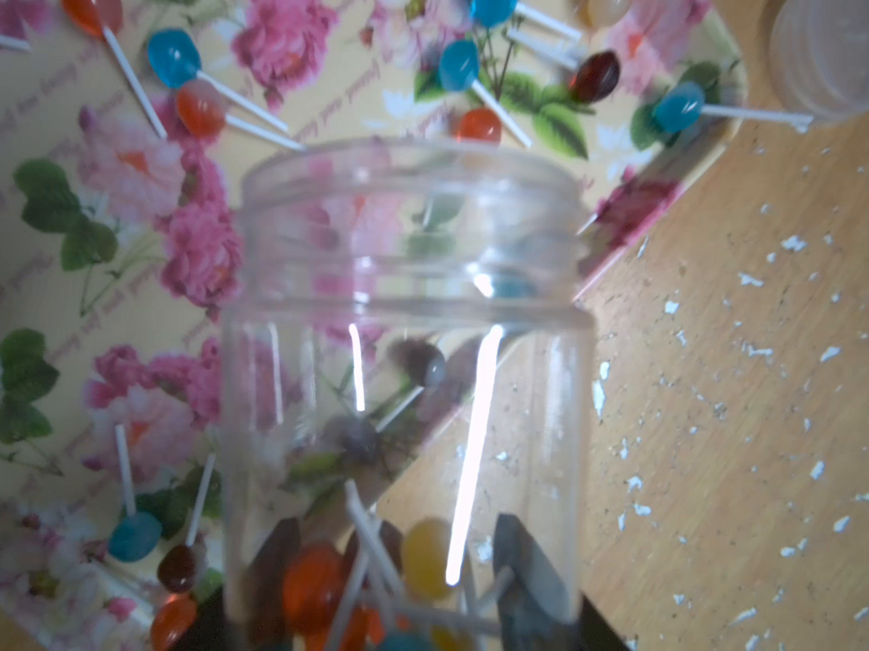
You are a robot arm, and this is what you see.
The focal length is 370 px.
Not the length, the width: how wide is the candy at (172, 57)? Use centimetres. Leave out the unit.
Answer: 1.4
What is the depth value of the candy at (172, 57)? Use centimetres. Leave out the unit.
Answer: 11.1
